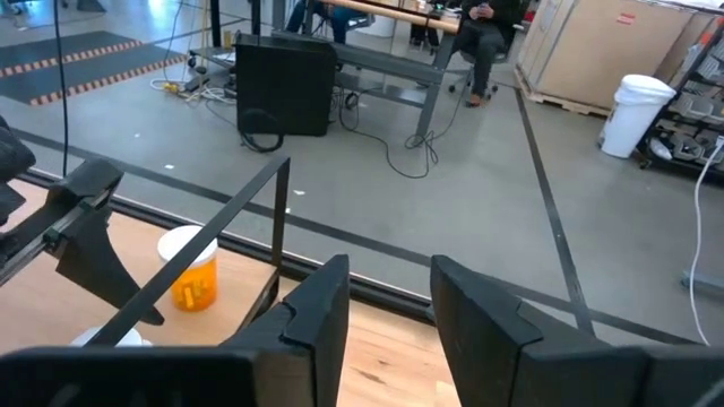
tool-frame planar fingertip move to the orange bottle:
153mm left / 122mm down
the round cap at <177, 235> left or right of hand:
left
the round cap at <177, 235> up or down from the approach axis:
down
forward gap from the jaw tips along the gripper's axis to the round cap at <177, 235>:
182mm
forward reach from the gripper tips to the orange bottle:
176mm
